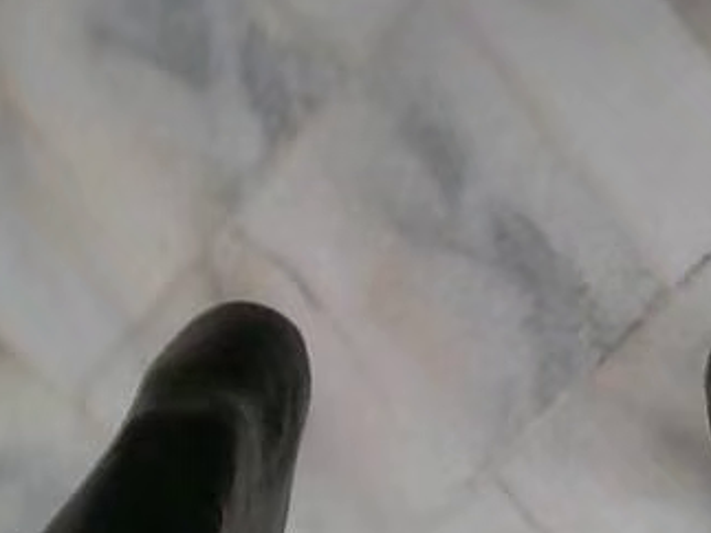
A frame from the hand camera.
lens-to-spot at (419,523) distance (mm)	654
range to the spot at (190,58) (mm)	711
camera depth of the spot at (364,3) (mm)	671
est. distance the spot at (434,16) to the spot at (412,106) (mm)	66
